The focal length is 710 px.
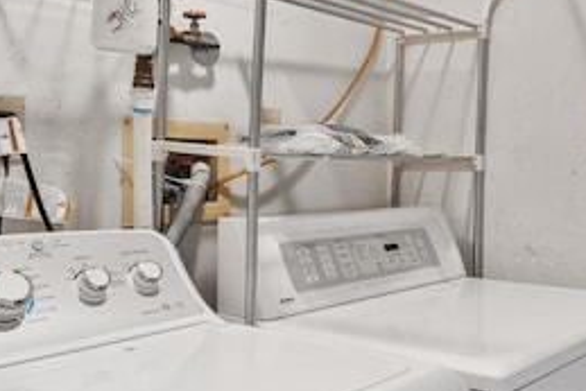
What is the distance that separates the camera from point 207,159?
170 centimetres

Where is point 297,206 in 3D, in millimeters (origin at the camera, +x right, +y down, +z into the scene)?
(25, 31, 1944)

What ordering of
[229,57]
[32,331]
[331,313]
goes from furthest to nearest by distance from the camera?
[229,57] > [331,313] > [32,331]

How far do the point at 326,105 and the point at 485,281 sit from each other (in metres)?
0.66

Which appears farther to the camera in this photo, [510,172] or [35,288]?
[510,172]

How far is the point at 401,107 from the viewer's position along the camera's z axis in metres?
2.18

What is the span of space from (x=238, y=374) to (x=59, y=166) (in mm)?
681

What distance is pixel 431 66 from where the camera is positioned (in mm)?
2115

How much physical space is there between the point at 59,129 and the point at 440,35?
106 centimetres

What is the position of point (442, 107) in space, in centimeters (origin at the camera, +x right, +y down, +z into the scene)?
(45, -26, 207)

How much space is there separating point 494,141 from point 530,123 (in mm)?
123

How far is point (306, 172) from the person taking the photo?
196 centimetres

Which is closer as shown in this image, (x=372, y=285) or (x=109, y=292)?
(x=109, y=292)

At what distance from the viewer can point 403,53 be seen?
7.15 ft

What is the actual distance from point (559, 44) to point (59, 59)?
118 cm

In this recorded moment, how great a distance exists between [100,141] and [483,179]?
38.7 inches

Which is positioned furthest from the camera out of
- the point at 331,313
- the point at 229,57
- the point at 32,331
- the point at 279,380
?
the point at 229,57

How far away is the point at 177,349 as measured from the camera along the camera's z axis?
118 centimetres

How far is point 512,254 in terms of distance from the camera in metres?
1.90

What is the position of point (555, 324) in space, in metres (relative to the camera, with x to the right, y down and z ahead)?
(0.50, 0.25, 1.29)

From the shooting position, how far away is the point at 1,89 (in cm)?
145

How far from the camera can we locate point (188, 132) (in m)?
1.69
